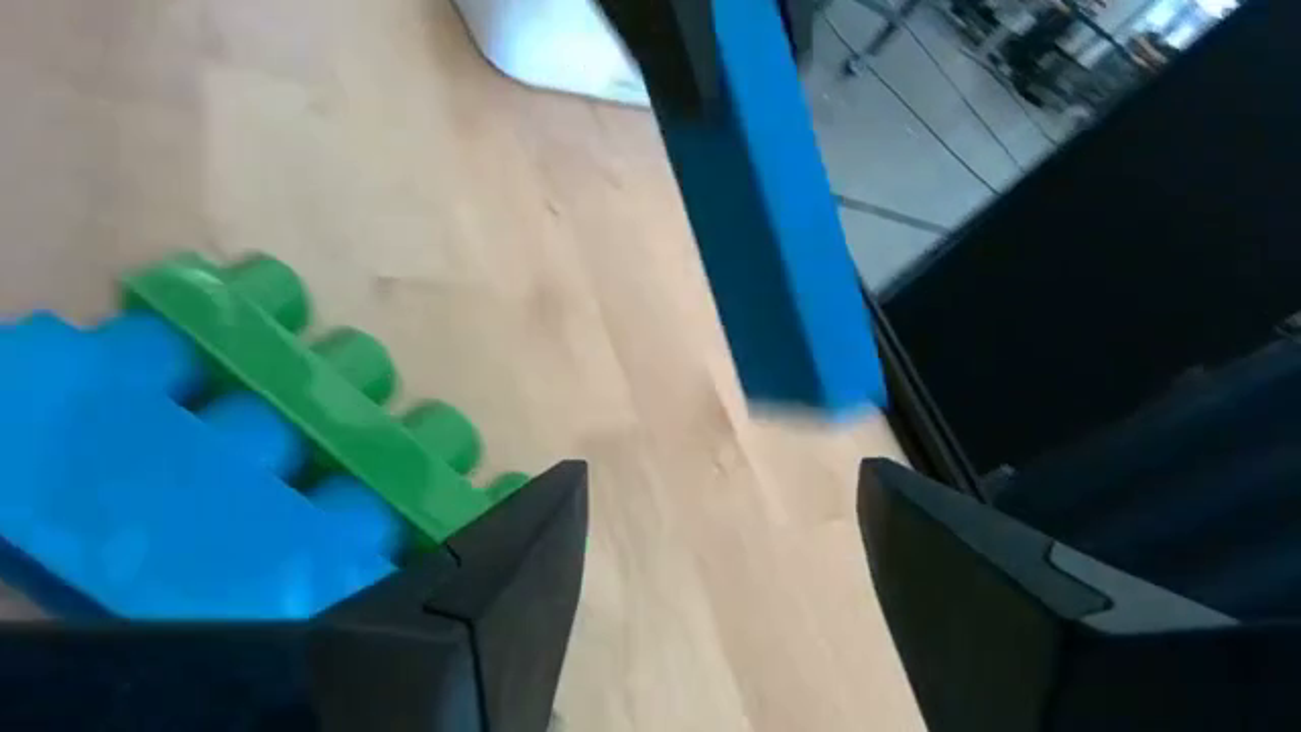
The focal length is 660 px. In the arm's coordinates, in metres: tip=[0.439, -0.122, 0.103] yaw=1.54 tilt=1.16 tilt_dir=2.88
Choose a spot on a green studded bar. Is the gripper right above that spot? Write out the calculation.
Green studded bar: pixel (305, 375)
Spot straight below the gripper: (505, 677)
Offset right in the picture ≈ -0.074 m
Offset up in the picture ≈ 0.050 m
Picture right, in the arm's axes = (cos(yaw), sin(yaw)) = (cos(1.54), sin(1.54)) = (0.031, 1.000)
Picture up, in the arm's axes = (-sin(yaw), cos(yaw)) = (-1.000, 0.031)
Move = offset right × picture right + offset up × picture up = -0.074 × (0.031, 1.000) + 0.050 × (-1.000, 0.031) = (-0.052, -0.072) m
Target = tip + move = (0.439, -0.122) + (-0.052, -0.072) = (0.387, -0.194) m
Distance to move = √((-0.052)² + (-0.072)²) = 0.089 m
Lined up (within 0.02 m)? 0.089 ≥ 0.02, so no
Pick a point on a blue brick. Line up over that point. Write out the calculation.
Blue brick: pixel (163, 499)
Spot straight below the gripper: (505, 677)
Offset right in the picture ≈ -0.087 m
Offset up in the picture ≈ 0.010 m
Picture right, in the arm's axes = (cos(yaw), sin(yaw)) = (cos(1.54), sin(1.54)) = (0.031, 1.000)
Picture up, in the arm's axes = (-sin(yaw), cos(yaw)) = (-1.000, 0.031)
Move = offset right × picture right + offset up × picture up = -0.087 × (0.031, 1.000) + 0.010 × (-1.000, 0.031) = (-0.013, -0.087) m
Target = tip + move = (0.439, -0.122) + (-0.013, -0.087) = (0.426, -0.209) m
Distance to move = √((-0.013)² + (-0.087)²) = 0.088 m
Lined up before the move (within 0.02 m)? 0.088 ≥ 0.02, so no
